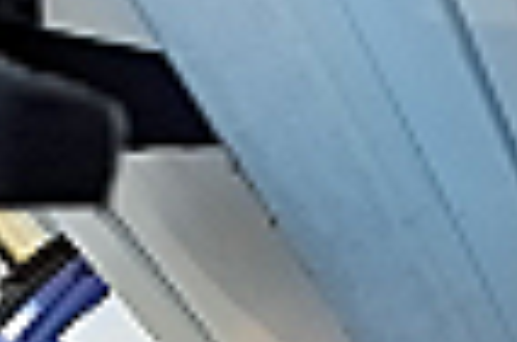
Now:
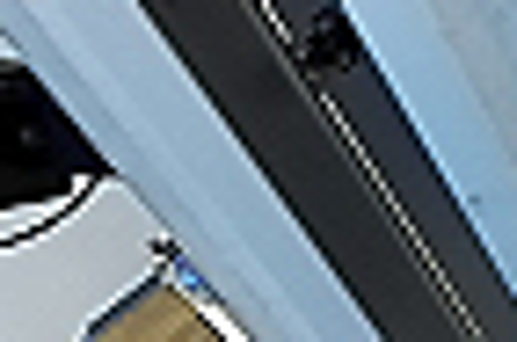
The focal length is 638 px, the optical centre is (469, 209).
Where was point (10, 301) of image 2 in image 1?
out of view
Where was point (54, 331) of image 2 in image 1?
out of view
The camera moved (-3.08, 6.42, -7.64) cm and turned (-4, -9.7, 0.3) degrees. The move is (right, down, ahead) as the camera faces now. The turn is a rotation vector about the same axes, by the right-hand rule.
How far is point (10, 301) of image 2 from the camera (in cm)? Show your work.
In image 1: out of view, so can't triangulate
Depth ≈ 180.5 cm
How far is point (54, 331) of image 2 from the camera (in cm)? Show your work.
In image 1: out of view, so can't triangulate
Depth ≈ 186.9 cm
